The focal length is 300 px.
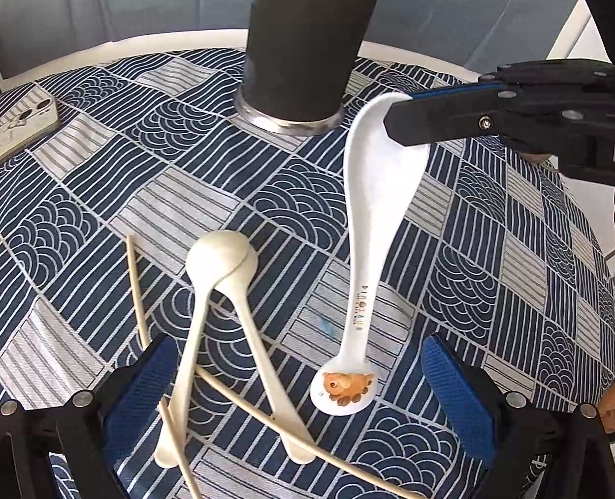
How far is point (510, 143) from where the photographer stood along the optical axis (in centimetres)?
7.9

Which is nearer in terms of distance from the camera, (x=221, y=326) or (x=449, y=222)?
(x=221, y=326)

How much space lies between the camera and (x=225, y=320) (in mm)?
175

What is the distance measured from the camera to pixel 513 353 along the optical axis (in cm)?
20.7

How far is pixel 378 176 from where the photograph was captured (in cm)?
11.8

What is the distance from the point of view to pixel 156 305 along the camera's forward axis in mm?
169

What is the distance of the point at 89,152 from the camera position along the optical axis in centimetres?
21.3

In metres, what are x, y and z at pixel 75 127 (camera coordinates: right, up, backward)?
(-0.233, 0.125, -0.221)

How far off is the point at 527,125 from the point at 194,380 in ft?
0.632

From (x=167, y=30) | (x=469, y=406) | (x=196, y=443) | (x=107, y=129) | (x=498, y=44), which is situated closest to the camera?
(x=469, y=406)

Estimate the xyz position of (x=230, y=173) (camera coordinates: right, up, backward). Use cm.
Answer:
(-6.0, 6.0, -22.8)

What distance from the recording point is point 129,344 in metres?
0.152

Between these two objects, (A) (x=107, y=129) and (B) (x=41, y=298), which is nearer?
(B) (x=41, y=298)

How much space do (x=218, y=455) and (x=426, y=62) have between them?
655mm

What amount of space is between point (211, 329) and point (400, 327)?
123 mm

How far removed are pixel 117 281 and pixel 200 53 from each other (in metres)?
0.323

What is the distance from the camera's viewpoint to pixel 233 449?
13.8 centimetres
